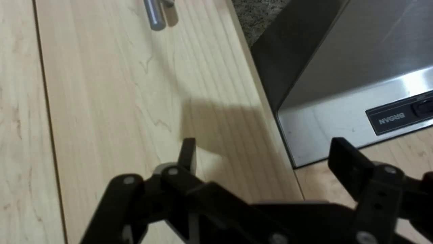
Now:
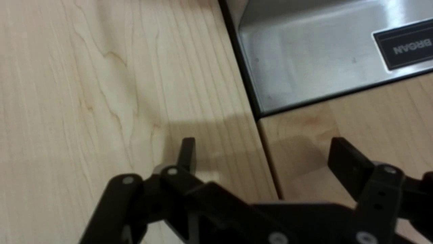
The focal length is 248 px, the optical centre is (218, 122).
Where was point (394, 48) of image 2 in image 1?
[379, 120]
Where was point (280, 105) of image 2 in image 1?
[306, 161]
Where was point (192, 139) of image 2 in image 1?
on the gripper
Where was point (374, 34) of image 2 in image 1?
[366, 111]
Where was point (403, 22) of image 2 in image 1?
[385, 102]
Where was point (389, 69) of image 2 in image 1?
[376, 134]
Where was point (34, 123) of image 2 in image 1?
hidden
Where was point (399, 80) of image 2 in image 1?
[383, 141]
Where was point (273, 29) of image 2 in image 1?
[299, 111]
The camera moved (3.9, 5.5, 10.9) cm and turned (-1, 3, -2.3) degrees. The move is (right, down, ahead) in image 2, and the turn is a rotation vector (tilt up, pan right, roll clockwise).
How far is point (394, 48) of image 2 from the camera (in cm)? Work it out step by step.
In image 1: (379, 120)
Lens distortion: small
Without the rotation = (379, 120) rotated by (1, -3, 2.3) degrees = (361, 122)
Shift in y = 122 - 48 = 74 px
Pixels from centre = 122 - 122 = 0 px
Depth = (focal length * move down - pixels from centre * move ahead) / shift = (248 * 5.5 - 0 * 10.9) / 74 = (1364 - 0) / 74 = 1364 / 74 = 18.4 cm
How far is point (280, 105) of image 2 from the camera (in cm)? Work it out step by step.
In image 1: (306, 161)
Lens distortion: small
Without the rotation = (306, 161) rotated by (1, -3, 2.3) degrees = (290, 159)
Shift in y = 159 - 105 = 54 px
Pixels from centre = 159 - 122 = 37 px
Depth = (focal length * move down - pixels from centre * move ahead) / shift = (248 * 5.5 - 37 * 10.9) / 54 = (1364 - 403.3) / 54 = 960.7 / 54 = 17.8 cm
